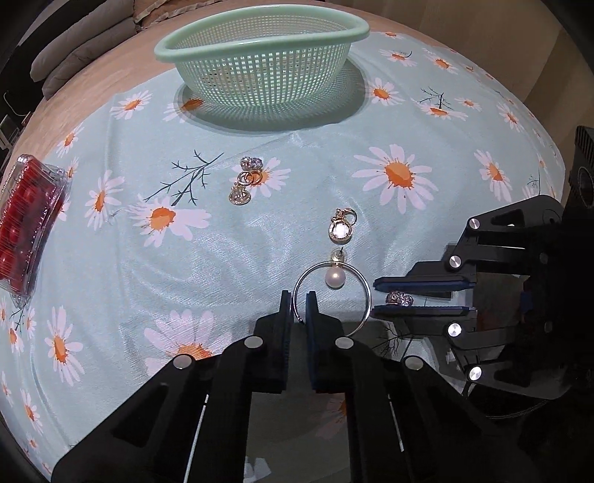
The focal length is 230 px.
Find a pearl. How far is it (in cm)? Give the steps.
Pixel: (335, 277)
Endpoints: (332, 288), (339, 267)
Size in the image = sqrt((339 - 332)^2 + (288 - 267)^2) = 22 px
True size ≈ 1.3 cm
Depth = focal length * true size / size in the image = 230 * 1.3 / 22 = 13.6 cm
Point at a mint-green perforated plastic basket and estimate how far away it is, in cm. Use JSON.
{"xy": [264, 54], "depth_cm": 11.1}
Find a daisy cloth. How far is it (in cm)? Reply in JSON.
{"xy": [153, 269], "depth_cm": 12.2}
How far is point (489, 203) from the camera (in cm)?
15.0
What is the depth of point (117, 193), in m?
0.143
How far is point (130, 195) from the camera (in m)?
0.143
